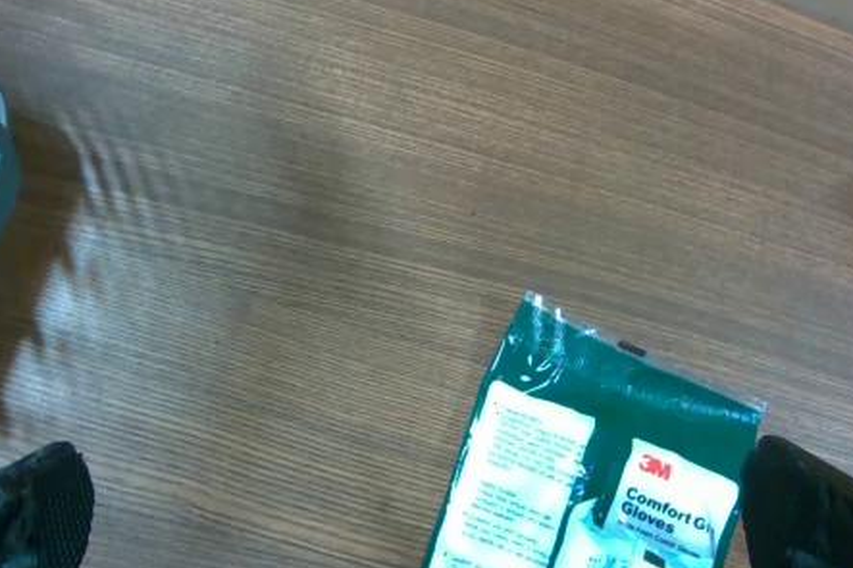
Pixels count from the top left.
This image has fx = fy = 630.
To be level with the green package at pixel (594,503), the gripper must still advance 13.4 cm.
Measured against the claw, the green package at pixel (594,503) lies right.
